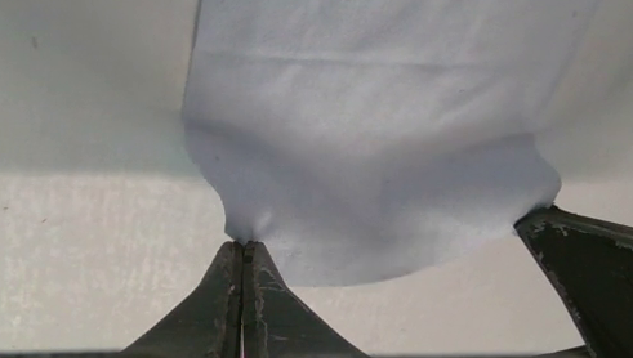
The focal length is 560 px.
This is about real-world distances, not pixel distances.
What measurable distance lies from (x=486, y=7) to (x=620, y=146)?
11.9 cm

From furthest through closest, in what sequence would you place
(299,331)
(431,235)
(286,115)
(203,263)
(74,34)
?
(431,235) > (203,263) > (286,115) > (74,34) > (299,331)

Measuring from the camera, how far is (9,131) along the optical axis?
0.418 ft

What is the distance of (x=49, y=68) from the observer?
4.88 inches

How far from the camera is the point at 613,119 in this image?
0.242 m

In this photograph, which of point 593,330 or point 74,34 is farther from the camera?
point 593,330

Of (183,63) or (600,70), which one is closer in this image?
(183,63)

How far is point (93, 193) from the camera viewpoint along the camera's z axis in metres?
0.148

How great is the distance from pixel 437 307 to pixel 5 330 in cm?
17.8

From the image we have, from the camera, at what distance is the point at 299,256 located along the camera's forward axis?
0.618 ft

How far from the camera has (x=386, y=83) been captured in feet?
0.564

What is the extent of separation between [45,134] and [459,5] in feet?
0.405

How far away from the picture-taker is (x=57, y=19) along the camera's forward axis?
0.390 feet

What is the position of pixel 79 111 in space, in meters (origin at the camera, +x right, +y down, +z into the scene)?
(-0.060, -0.017, 0.133)

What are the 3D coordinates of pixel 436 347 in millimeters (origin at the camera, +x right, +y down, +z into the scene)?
(59, 84, 285)

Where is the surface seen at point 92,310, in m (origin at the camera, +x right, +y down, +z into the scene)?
(-0.073, 0.043, 0.171)

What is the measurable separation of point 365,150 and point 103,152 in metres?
0.077

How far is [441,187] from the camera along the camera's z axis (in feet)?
0.643

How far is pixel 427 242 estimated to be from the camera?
205 millimetres

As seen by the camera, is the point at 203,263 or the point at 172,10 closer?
the point at 172,10

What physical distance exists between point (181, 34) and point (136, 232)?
62 millimetres

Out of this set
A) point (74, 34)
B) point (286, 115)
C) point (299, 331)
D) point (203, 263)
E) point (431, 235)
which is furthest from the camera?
point (431, 235)

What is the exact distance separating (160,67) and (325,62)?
48 mm
